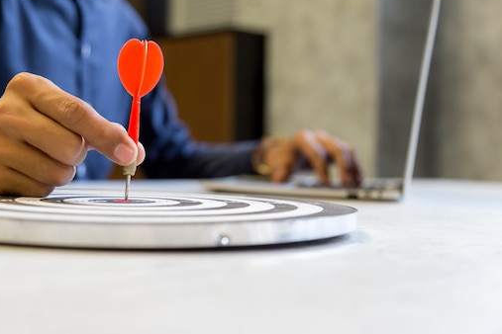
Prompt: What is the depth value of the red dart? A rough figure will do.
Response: roughly 76cm

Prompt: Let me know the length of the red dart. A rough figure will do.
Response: roughly 11cm

